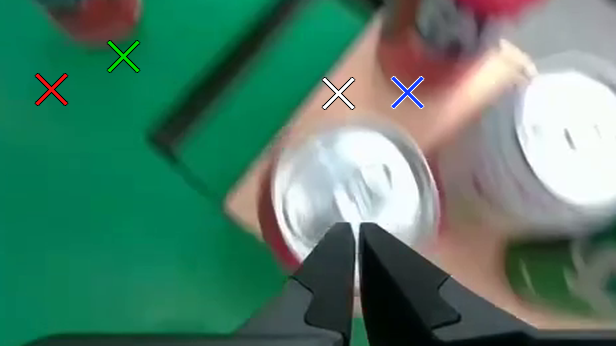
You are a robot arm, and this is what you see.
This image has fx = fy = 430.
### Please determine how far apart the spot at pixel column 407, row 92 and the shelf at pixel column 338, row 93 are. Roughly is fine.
about 2 inches

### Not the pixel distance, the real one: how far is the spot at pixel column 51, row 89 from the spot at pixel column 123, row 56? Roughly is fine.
about 2 inches

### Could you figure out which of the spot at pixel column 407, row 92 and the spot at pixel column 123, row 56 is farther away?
the spot at pixel column 123, row 56

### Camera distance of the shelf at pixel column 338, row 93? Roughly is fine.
about 11 inches

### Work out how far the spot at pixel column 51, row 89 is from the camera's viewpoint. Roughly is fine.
about 12 inches

